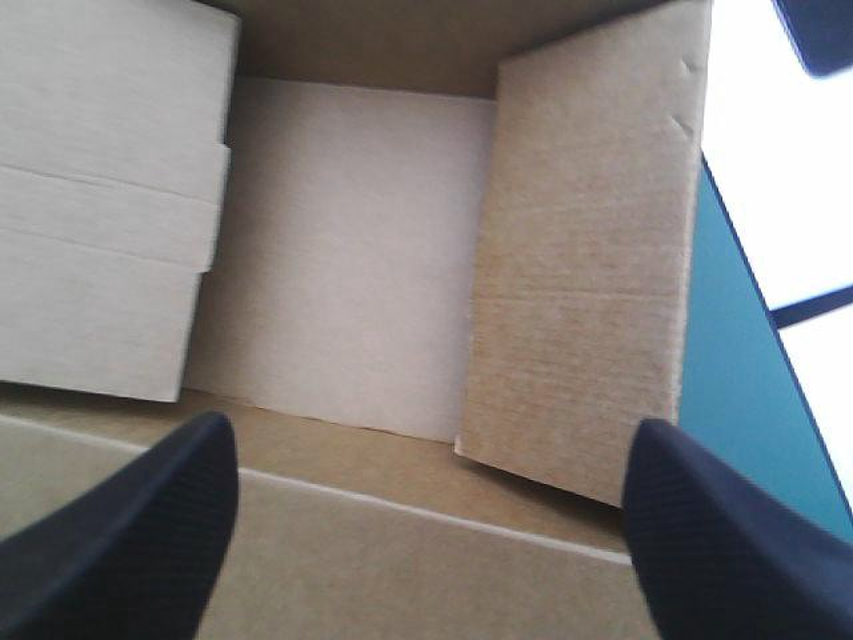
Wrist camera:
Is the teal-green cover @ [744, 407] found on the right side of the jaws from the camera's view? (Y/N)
Y

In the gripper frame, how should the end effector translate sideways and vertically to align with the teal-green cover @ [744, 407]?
14.8 cm right, then 8.9 cm down

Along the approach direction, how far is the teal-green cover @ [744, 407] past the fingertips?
17.0 cm

